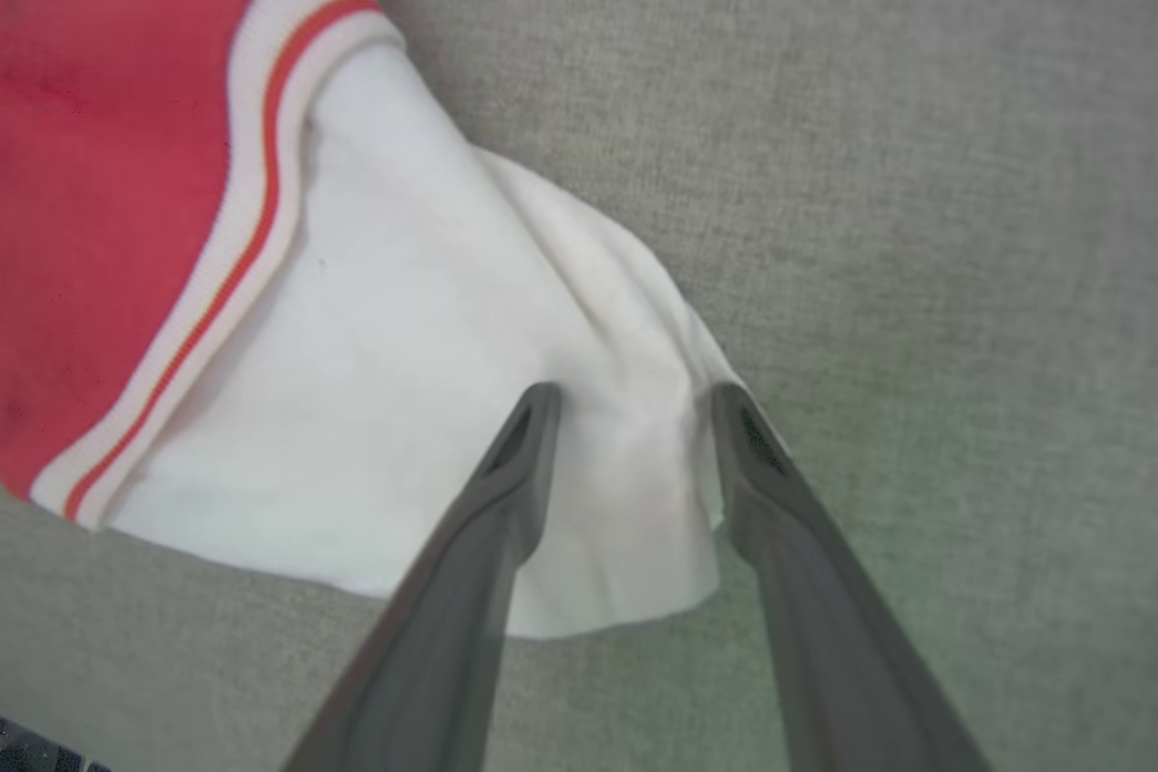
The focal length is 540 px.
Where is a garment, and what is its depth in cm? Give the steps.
Location: (402, 282)
Edges: (277, 572), (403, 54)
Size in the image = sqrt((403 - 277)^2 + (572 - 54)^2) = 533 px
True size: about 10.9 cm
Depth = focal length * true size / size in the image = 540 * 10.9 / 533 = 11.0 cm
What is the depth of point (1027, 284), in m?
0.095
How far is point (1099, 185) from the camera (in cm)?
9.5
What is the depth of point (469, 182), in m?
0.100
